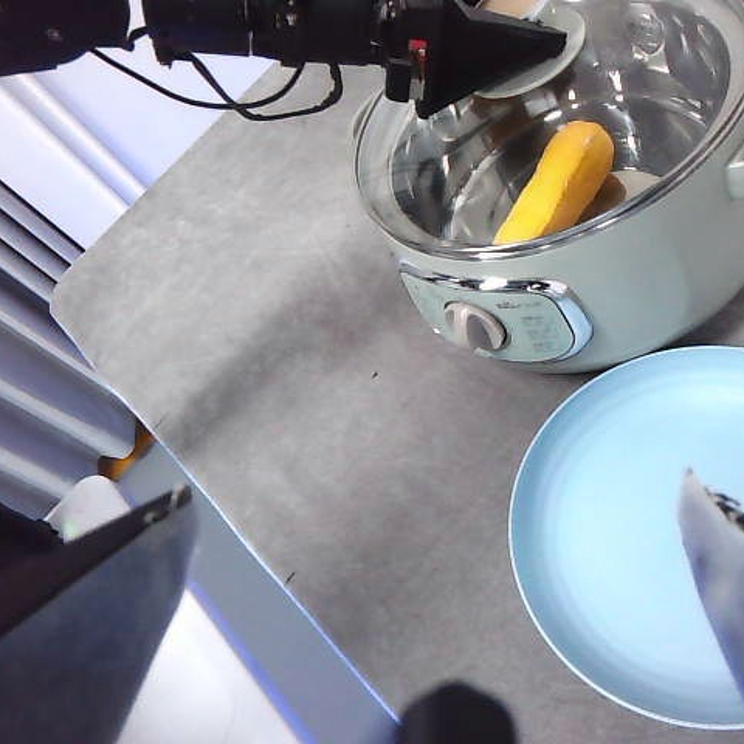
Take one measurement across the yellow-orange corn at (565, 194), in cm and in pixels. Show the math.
Physical size ≈ 4.2 cm
Opposite edges: (532, 176), (588, 208)
Size in pixels = √((588 − 532)² + (208 − 176)²) = 64 px
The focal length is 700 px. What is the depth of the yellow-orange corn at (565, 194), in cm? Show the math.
Depth = focal length × physical size ÷ size in pixels = 700 × 4.2 ÷ 64 = 45.9 cm
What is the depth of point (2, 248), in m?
1.365
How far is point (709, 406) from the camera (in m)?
0.407
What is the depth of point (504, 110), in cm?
50.3
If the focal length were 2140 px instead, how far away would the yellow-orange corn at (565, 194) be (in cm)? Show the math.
Depth = focal length × physical size ÷ size in pixels = 2140 × 4.2 ÷ 64 = 140.4 cm
